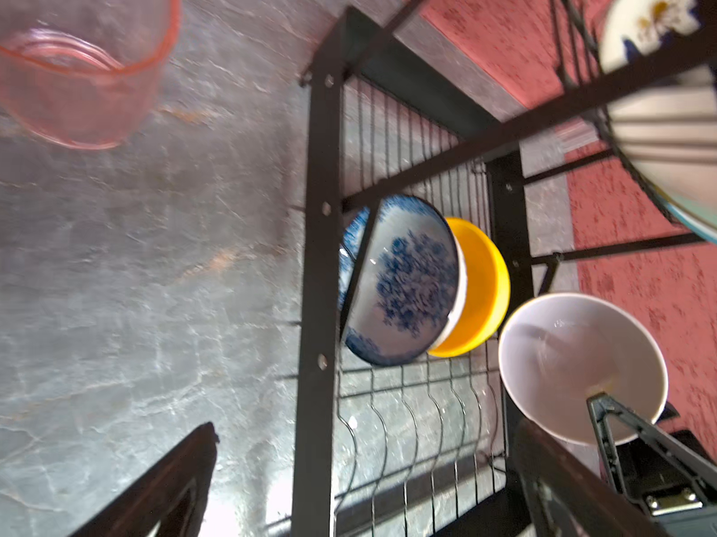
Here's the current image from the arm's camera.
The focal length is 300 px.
Query: is the spot at pixel (184, 135) further away than 35 cm from cam
Result: nope
Query: is the spot at pixel (266, 125) further away than 16 cm from cam
Result: yep
Query: is the spot at pixel (619, 457) further away than 50 cm from cam
Result: nope
Query: is the spot at pixel (387, 443) further away than 60 cm from cam
Result: nope
Query: is the spot at pixel (704, 215) further away than 6 cm from cam
Result: yep
Query: is the spot at pixel (50, 320) further away than 10 cm from cam
Result: yep
Query: What's the camera depth reading for the spot at pixel (174, 505)? Use a full sentence.
Result: Relative to the camera, the spot at pixel (174, 505) sits at a depth of 7.7 cm.
Query: What distance is there between the spot at pixel (174, 505) and the spot at pixel (50, 320)? Use a full sentence.
Result: The Euclidean distance from the spot at pixel (174, 505) to the spot at pixel (50, 320) measures 15.1 cm.
